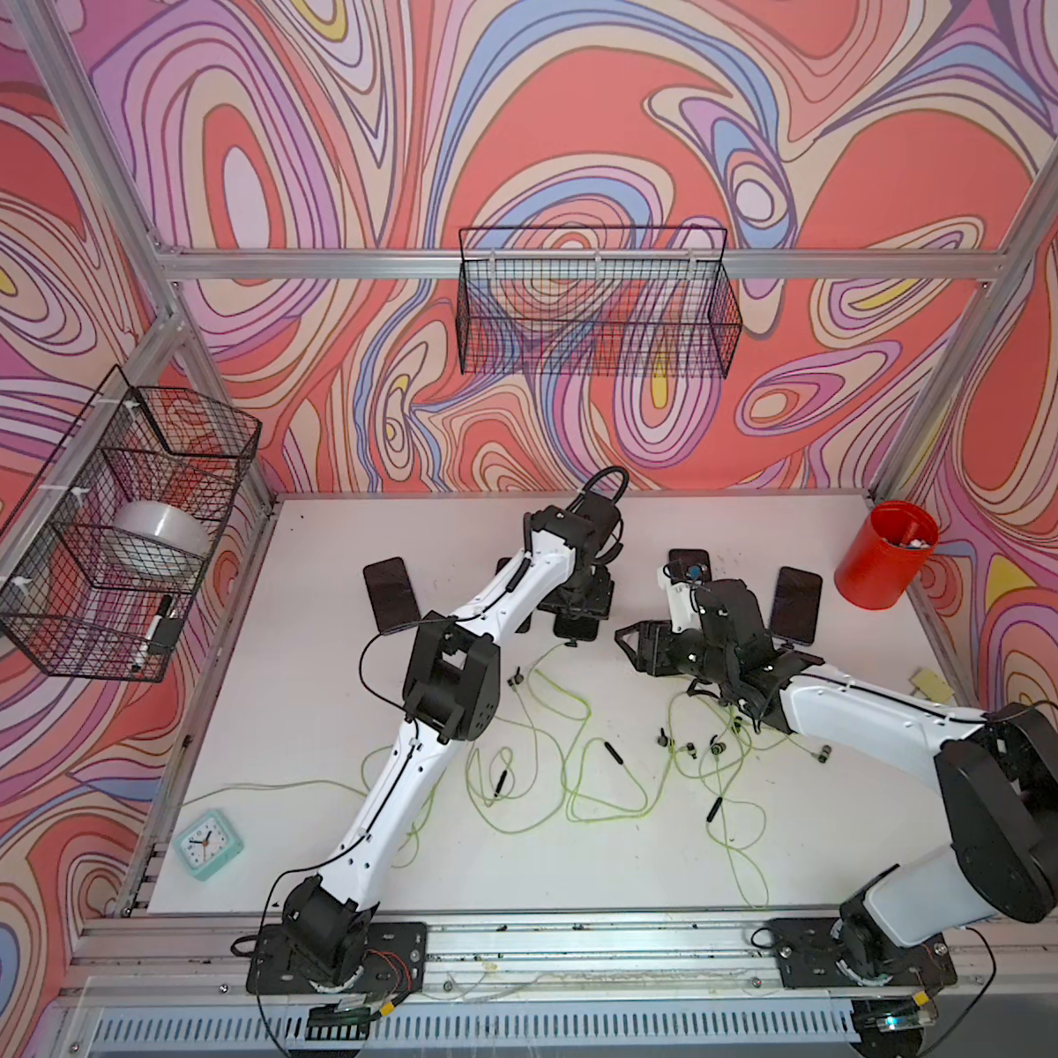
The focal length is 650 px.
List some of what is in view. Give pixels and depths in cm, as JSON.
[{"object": "red plastic cup", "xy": [895, 540], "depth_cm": 102.9}, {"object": "white tape roll", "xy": [146, 532], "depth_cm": 74.3}, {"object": "teal alarm clock", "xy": [209, 843], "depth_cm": 81.5}]
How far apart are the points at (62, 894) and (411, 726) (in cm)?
46.7
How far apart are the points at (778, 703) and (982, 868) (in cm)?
21.0
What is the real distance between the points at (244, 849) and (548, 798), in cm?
39.8
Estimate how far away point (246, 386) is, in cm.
106.0
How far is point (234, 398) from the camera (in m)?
1.100
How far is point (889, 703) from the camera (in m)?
0.555
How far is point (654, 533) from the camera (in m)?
1.244
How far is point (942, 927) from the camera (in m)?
0.566
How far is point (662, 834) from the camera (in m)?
0.853
